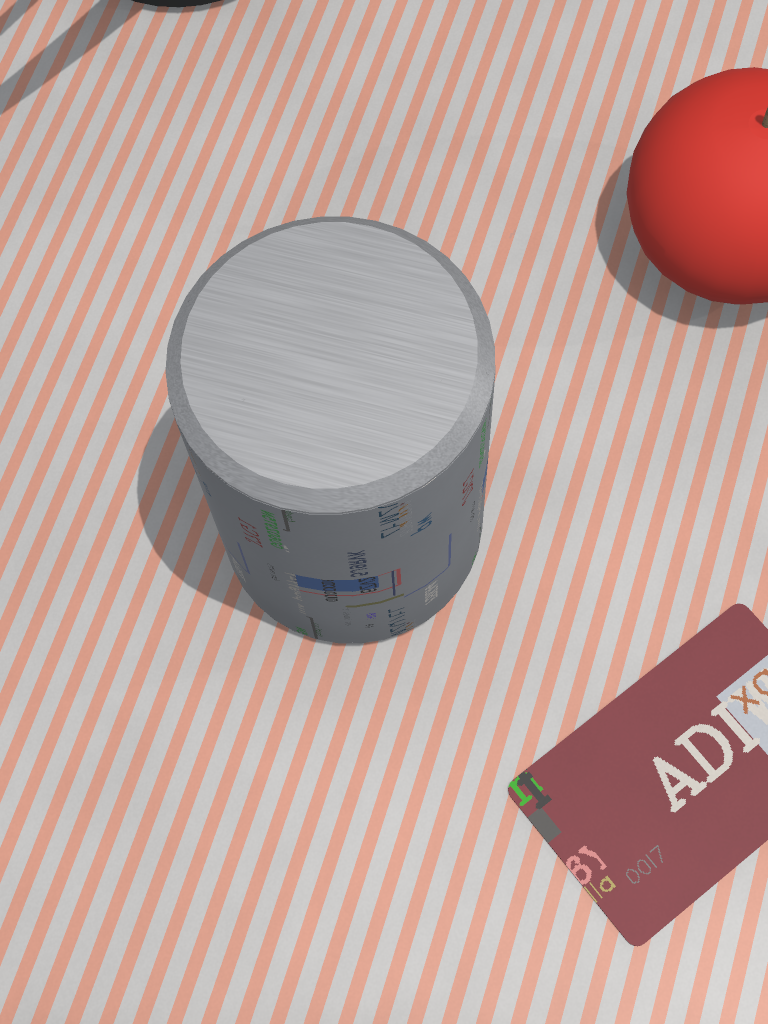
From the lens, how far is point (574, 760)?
0.41m

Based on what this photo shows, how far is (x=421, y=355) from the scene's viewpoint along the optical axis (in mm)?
334

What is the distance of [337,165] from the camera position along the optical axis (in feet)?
1.58

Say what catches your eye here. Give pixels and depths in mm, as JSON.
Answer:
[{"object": "card", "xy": [663, 780], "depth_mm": 408}]

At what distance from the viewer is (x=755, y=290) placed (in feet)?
1.40

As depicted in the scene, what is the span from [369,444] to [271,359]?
0.03 meters

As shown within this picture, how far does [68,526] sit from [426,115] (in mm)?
175

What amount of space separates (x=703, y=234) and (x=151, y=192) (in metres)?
0.18

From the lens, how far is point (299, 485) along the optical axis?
32.4 centimetres

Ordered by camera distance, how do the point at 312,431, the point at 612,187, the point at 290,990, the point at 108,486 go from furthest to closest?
the point at 612,187 > the point at 108,486 > the point at 290,990 > the point at 312,431

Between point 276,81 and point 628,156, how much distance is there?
0.384ft

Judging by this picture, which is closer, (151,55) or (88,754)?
(88,754)

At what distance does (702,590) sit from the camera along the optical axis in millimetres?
427

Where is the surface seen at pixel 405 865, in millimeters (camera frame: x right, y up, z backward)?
(6, -94, -402)

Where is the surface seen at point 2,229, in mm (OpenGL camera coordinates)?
(-120, 89, -477)

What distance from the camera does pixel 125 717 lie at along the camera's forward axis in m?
0.42

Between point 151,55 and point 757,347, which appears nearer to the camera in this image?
point 757,347

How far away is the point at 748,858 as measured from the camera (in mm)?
400
